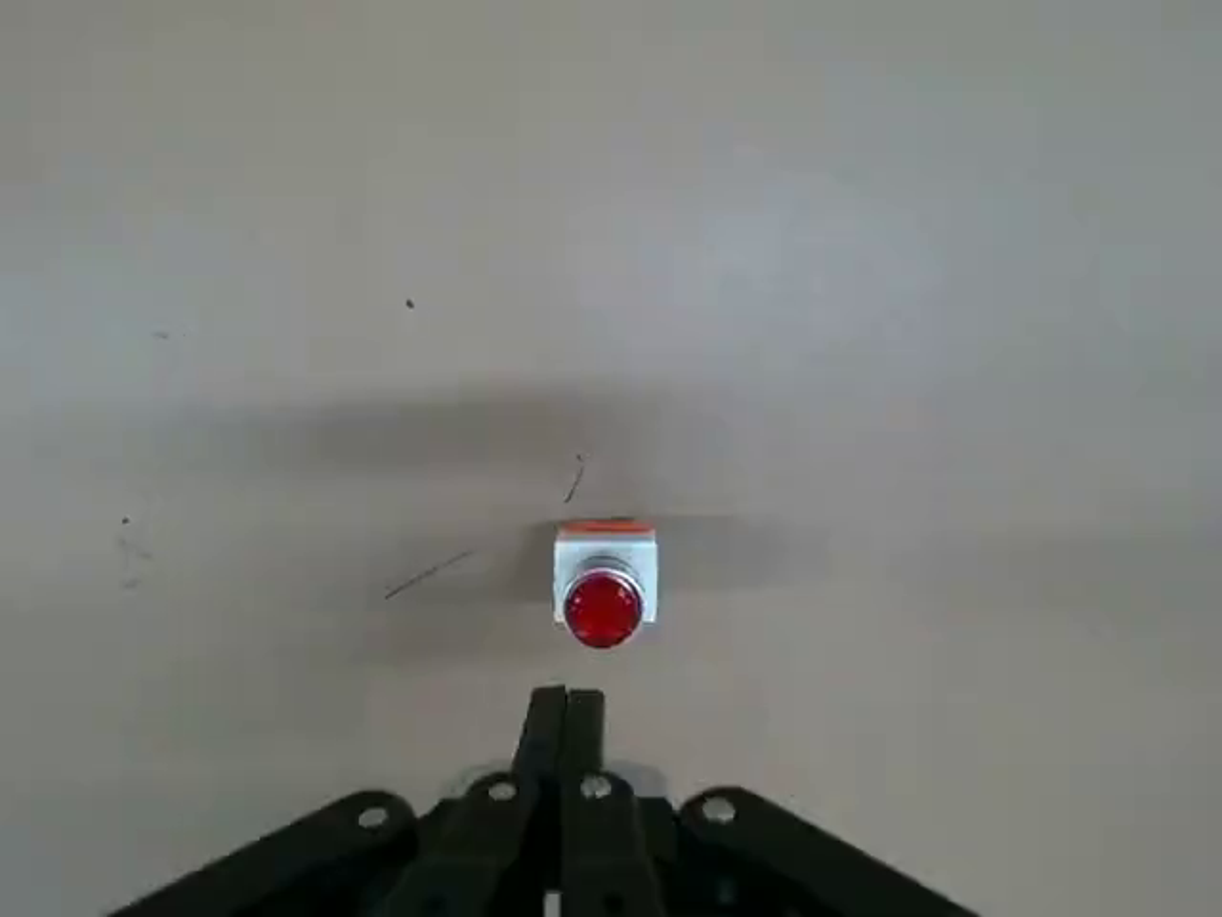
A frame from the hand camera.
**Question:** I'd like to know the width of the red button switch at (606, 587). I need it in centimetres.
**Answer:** 2.5 centimeters.

